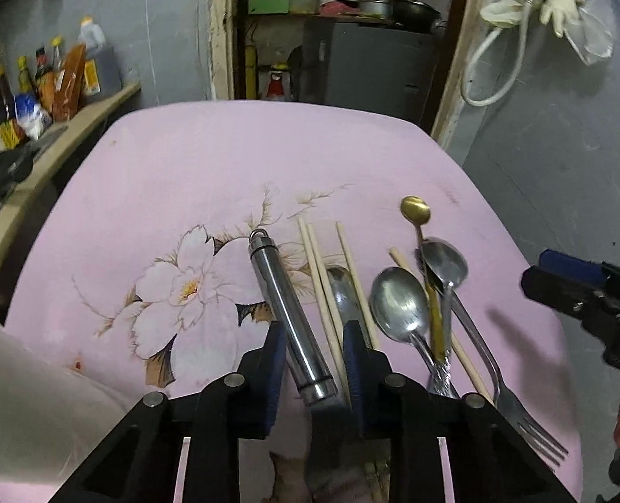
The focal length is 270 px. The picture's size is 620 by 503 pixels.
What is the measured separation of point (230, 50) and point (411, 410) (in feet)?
2.611

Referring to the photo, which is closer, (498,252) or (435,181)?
(498,252)

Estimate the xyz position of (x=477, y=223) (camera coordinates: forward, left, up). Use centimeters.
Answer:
(21.4, -15.4, 2.7)

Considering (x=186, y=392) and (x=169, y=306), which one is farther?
(x=169, y=306)

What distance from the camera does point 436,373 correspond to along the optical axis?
5.13 inches

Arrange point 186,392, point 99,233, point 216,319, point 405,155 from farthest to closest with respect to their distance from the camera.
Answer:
point 405,155, point 99,233, point 216,319, point 186,392

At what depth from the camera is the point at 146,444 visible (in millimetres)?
45

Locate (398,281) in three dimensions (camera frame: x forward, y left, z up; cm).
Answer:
(14.6, -5.0, -1.7)

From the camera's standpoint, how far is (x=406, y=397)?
68 mm

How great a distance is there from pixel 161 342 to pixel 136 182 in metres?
0.166

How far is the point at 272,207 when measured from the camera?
0.668 feet

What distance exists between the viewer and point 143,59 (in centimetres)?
46.7

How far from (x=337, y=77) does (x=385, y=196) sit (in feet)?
3.117

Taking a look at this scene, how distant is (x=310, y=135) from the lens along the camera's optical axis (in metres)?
0.278

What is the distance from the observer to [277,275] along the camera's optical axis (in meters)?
0.156

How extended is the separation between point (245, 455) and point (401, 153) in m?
0.305

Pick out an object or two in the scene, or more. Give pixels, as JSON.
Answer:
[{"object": "white holder", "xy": [16, 408]}]

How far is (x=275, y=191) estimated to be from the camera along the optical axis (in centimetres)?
21.4
